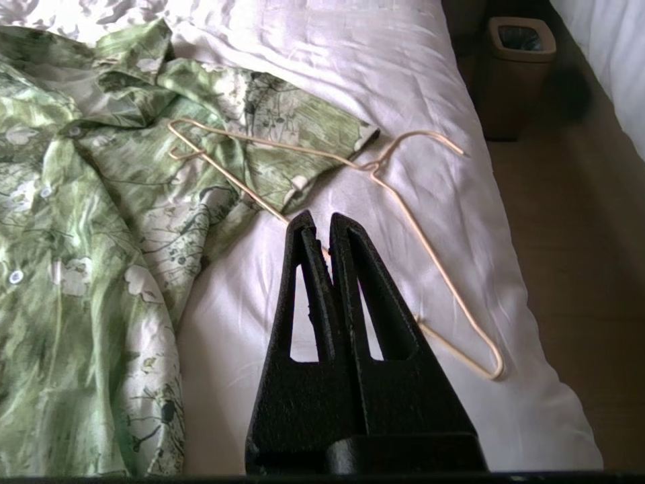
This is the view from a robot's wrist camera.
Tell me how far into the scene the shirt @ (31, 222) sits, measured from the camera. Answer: 38.7 centimeters
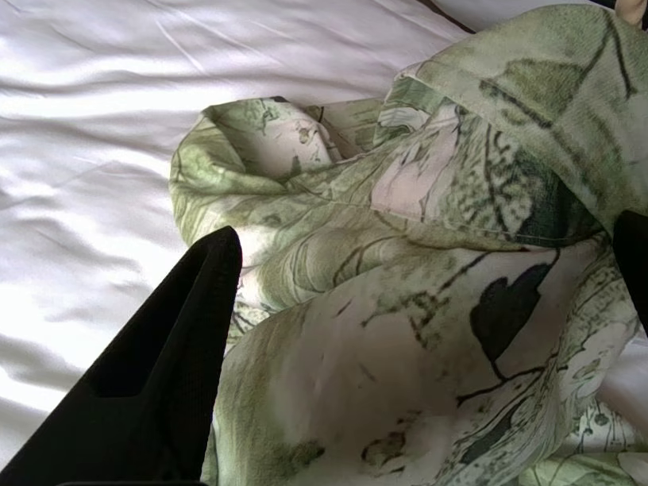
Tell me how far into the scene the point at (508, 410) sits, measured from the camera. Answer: 11.4 centimeters
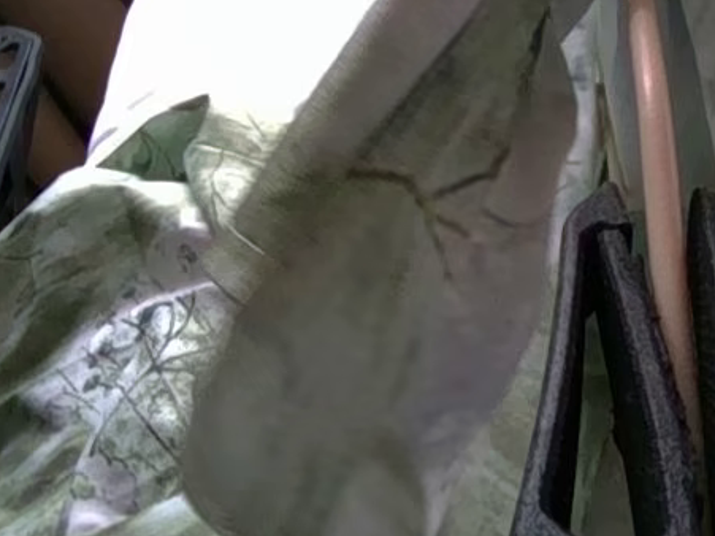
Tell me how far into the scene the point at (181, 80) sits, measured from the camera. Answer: 64.2 centimeters
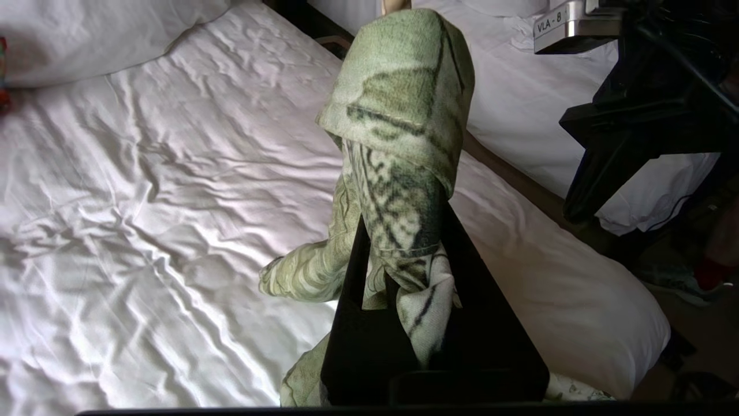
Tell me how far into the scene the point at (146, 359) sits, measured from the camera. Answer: 42.2 centimeters
